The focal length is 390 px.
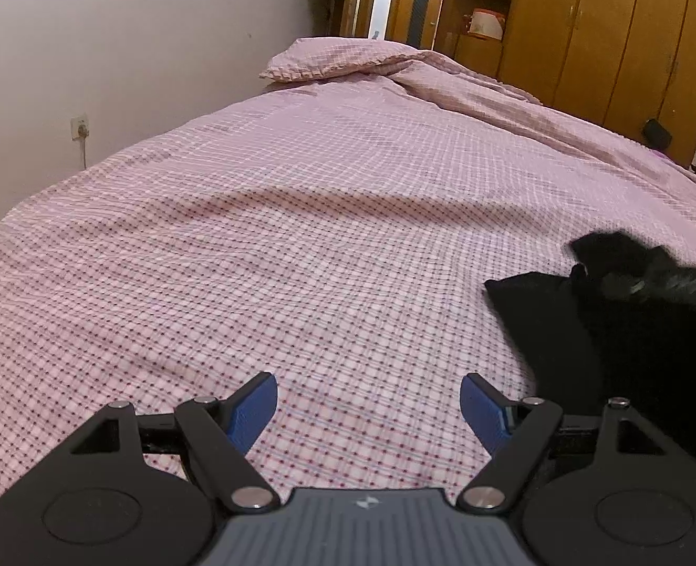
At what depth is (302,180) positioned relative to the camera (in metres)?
0.384

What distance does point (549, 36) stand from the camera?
203.6 centimetres

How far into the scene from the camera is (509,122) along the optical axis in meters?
0.811

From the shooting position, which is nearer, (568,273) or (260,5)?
(568,273)

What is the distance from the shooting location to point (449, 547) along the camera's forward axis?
0.156 feet

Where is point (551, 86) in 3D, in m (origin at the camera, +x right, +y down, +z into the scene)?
(1.381, -1.373, 2.221)

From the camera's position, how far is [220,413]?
0.338 ft

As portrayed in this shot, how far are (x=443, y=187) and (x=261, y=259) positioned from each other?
0.250 metres

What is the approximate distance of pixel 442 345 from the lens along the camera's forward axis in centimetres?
25.3

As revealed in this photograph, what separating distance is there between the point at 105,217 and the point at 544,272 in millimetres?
418

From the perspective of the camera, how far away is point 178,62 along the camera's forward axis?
156.6cm

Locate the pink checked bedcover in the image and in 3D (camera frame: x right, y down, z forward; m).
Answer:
(291,253), at (-0.045, -0.024, 0.311)

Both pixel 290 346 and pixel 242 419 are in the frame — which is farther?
pixel 290 346

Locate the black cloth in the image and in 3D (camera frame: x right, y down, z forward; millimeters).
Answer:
[543,317], at (149, 26, 276)

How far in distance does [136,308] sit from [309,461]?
15.4 cm

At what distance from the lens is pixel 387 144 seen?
1.802 feet

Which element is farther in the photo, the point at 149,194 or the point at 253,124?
the point at 253,124

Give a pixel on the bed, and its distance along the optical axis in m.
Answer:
(317,221), 0.361 m

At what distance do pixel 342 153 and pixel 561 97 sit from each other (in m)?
2.541

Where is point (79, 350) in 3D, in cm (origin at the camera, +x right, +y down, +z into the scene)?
(-17.0, 4.1, 20.4)
